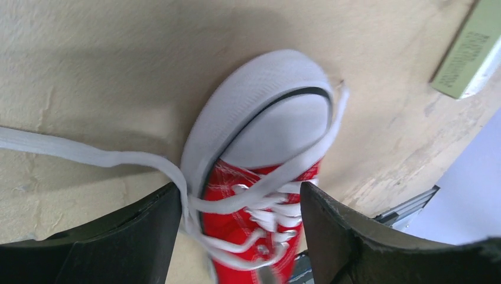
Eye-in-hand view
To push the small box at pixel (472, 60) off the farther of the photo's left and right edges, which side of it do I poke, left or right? right
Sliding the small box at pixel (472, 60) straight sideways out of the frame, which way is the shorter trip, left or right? right
